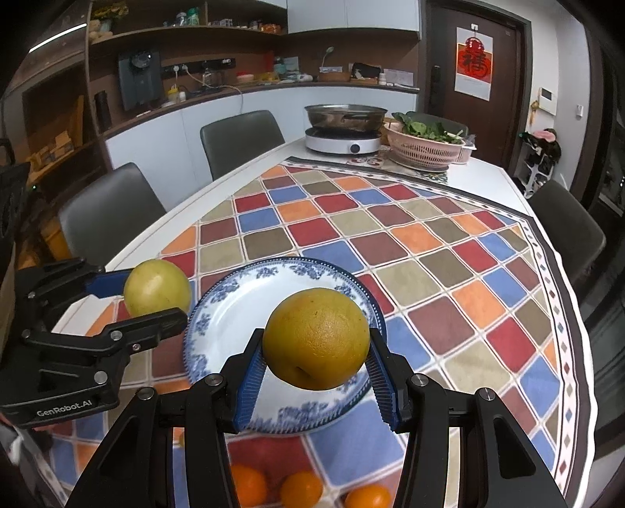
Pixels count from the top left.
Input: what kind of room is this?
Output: a home kitchen or dining area
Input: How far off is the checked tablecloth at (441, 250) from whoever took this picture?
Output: 347 mm
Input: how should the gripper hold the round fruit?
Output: gently but firmly, without squeezing hard enough to bruise it
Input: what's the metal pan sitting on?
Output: The metal pan is on a white portable cooktop.
